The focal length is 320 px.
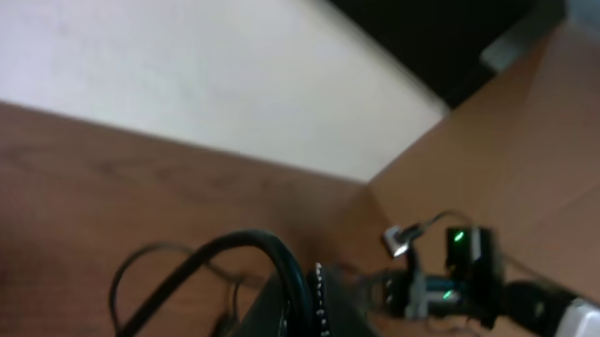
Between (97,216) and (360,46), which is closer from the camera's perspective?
(97,216)

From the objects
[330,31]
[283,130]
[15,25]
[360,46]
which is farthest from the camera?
[283,130]

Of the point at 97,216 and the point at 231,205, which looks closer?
the point at 97,216

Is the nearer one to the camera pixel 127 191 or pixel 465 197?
pixel 127 191

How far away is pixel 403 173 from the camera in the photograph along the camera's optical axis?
112.3 centimetres

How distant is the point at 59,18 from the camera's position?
0.42m

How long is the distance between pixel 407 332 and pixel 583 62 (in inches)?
33.28

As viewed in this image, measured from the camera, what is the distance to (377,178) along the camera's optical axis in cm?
118.6

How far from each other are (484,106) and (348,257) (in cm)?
64.4

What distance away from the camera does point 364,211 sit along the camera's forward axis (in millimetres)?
1027

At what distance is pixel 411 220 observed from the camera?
1074 millimetres

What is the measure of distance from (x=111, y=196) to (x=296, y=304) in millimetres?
495

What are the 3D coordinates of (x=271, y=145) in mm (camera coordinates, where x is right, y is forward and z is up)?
(-71, 801, 58)

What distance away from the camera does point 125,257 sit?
432mm

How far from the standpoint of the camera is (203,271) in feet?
1.63

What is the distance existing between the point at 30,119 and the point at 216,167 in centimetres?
31.6

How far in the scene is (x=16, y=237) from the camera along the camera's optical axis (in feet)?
1.20

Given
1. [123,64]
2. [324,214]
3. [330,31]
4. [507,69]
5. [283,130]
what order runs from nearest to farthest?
[123,64] → [330,31] → [283,130] → [324,214] → [507,69]

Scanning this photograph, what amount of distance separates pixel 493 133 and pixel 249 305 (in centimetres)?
86.5

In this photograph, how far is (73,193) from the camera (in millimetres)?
444

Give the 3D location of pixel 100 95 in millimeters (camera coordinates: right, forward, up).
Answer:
(-325, 520, 119)

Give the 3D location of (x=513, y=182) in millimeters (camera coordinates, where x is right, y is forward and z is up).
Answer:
(616, 897, -41)

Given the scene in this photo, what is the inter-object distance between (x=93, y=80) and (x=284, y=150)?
455 mm
